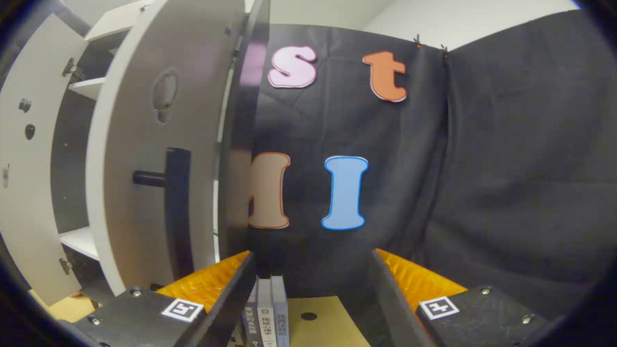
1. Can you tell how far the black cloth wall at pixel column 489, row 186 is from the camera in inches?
23.1
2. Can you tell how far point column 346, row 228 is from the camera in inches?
32.1
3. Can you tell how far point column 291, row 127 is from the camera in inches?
31.0
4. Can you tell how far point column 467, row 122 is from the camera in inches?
27.7
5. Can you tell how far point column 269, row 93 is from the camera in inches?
30.5
